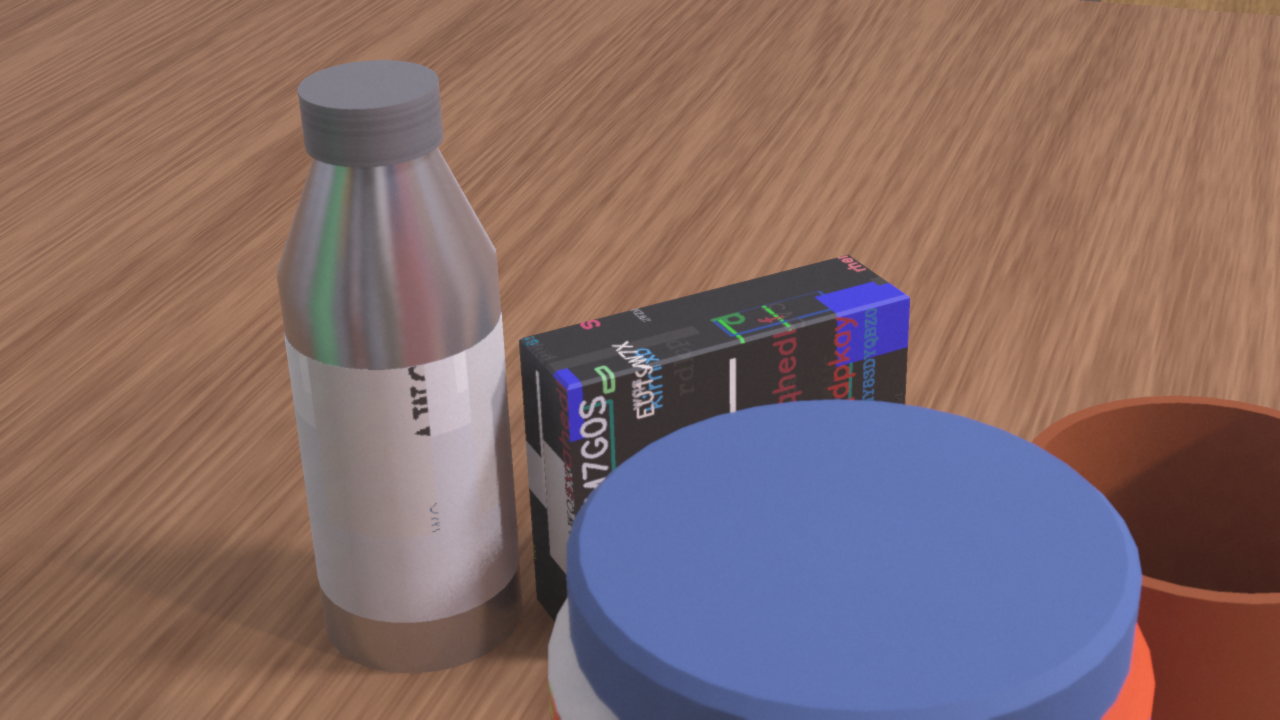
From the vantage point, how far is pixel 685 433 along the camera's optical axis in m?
0.287

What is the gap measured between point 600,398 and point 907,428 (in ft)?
0.436

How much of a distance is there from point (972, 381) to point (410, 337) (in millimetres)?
217

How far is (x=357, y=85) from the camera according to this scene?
0.392 meters

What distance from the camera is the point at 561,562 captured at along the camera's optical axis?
0.437m

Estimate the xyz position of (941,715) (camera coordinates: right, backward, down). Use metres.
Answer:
(0.037, -0.228, 0.044)

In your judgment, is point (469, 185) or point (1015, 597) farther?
point (469, 185)

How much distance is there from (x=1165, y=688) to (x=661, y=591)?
0.426 feet

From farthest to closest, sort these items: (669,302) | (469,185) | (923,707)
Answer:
(469,185) → (669,302) → (923,707)

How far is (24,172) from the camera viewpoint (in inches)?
28.31

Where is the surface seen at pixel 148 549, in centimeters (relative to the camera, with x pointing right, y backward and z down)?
(-13.0, -48.7, 5.0)

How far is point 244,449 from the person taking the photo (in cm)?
53.1

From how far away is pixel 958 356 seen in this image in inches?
22.31

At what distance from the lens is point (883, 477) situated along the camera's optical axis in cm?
27.5

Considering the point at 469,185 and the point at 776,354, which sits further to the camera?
the point at 469,185

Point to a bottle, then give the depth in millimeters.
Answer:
(398,379), 400 millimeters

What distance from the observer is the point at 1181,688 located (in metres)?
0.335
